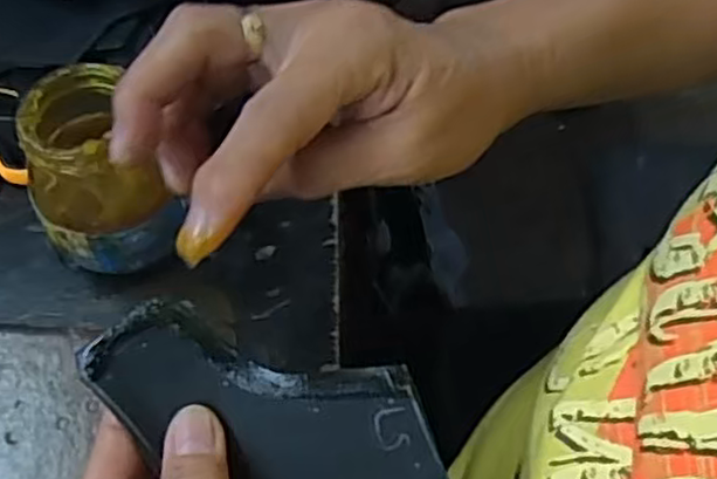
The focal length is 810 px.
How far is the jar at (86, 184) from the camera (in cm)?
36.7
